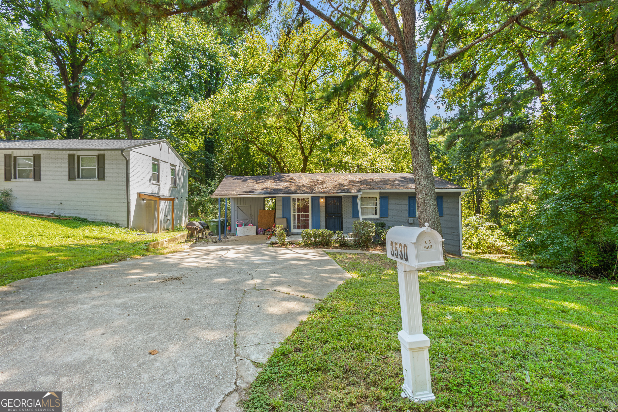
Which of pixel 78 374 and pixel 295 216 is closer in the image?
pixel 78 374

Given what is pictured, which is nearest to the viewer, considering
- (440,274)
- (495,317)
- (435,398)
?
(435,398)

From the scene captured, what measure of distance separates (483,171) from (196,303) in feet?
61.5

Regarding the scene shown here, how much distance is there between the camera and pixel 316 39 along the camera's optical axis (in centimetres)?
991

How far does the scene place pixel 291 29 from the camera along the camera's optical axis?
8039 mm

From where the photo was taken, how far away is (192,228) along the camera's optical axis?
1287 cm

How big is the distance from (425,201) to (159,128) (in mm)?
23513

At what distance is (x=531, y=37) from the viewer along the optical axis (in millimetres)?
10766

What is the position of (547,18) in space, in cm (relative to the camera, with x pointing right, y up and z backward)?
(637, 500, -661)

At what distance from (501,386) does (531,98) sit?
1674 centimetres

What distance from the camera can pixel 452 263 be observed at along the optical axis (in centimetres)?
823

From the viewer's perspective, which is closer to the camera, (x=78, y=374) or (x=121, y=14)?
(x=78, y=374)

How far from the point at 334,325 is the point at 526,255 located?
1090cm

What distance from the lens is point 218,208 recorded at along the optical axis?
1587 centimetres

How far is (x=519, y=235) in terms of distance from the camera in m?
10.7

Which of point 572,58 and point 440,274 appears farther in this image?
point 572,58

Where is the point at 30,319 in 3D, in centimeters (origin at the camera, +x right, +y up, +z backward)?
(-364, -149, -324)

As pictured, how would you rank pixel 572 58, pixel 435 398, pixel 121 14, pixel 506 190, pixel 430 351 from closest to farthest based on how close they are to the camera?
1. pixel 435 398
2. pixel 430 351
3. pixel 121 14
4. pixel 572 58
5. pixel 506 190

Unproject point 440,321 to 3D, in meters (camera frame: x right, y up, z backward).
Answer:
(1.79, -1.58, -3.38)

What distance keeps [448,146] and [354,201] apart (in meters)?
8.73

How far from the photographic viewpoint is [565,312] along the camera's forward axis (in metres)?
3.85

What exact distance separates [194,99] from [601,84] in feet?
85.6

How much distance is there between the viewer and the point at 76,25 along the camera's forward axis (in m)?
4.52
